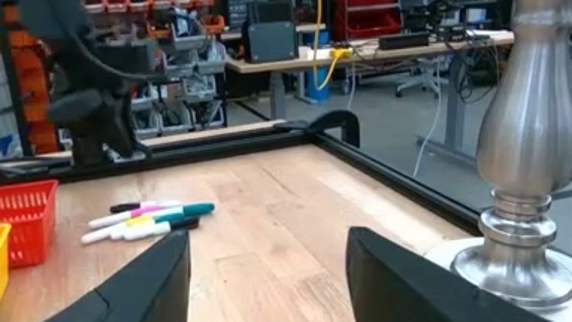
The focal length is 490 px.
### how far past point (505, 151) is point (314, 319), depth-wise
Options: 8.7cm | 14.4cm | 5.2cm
5.2cm

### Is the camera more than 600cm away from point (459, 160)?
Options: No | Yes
No

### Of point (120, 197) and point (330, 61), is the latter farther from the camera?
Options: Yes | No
Yes

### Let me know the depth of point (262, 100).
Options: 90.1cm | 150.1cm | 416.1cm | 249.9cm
416.1cm

